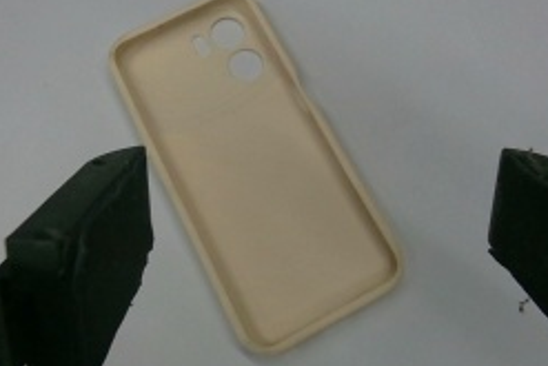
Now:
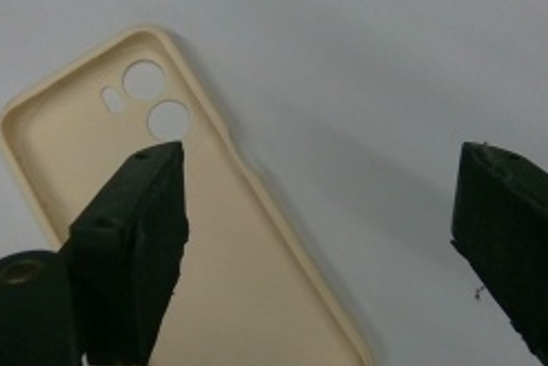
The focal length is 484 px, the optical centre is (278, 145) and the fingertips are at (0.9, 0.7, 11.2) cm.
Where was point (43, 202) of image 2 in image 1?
[143, 118]
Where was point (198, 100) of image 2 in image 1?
[271, 51]
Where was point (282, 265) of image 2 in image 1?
[331, 182]
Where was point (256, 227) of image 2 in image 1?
[311, 151]
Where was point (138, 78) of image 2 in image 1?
[223, 31]
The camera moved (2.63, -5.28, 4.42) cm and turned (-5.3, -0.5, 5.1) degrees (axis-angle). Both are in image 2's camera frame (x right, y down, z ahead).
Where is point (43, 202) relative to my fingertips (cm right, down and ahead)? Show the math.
Match in image 1: (143, 118)
Lens distortion: small
Corrected for the turn = (143, 118) rotated by (5.3, 0.5, -5.1) degrees = (143, 85)
Parallax in y = 85 − 202 = -117 px
Pixels from centre = 85 − 145 = -60 px
Depth = (focal length × move down − pixels from centre × move ahead) ÷ parallax = (484 × (-5.28) − (-60) × 4.42) ÷ (-117) = (-2555.52 − (-265.2)) ÷ (-117) = -2290.32 ÷ (-117) = 19.6 cm
Right of the camera = (x − centre x) × depth ÷ focal length = (43 − 278) × 19.6 ÷ 484 = -9.5 cm
Down from the camera = (y − centre y) × depth ÷ focal length = (202 − 145) × 19.6 ÷ 484 = 2.3 cm
From the fingertips = (right, down, depth) − fingertips = (-9.5, 2.3, 19.6) − (0.9, 0.7, 11.2) = (-10.4, 1.6, 8.4) cm
Between the fingers? no
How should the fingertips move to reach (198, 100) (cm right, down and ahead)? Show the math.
Match in image 1: (271, 51)
Lens distortion: small
Corrected for the turn = (271, 51) rotated by (5.3, 0.5, -5.1) degrees = (265, 4)
Parallax in y = 4 − 100 = -96 px
Pixels from centre = 4 − 145 = -141 px
Depth = (focal length × move down − pixels from centre × move ahead) ÷ parallax = (484 × (-5.28) − (-141) × 4.42) ÷ (-96) = (-2555.52 − (-623.22)) ÷ (-96) = -1932.3 ÷ (-96) = 20.1 cm
Right of the camera = (x − centre x) × depth ÷ focal length = (198 − 278) × 20.1 ÷ 484 = -3.3 cm
Down from the camera = (y − centre y) × depth ÷ focal length = (100 − 145) × 20.1 ÷ 484 = -1.9 cm
From the fingertips = (right, down, depth) − fingertips = (-3.3, -1.9, 20.1) − (0.9, 0.7, 11.2) = (-4.2, -2.6, 8.9) cm
Between the fingers? no
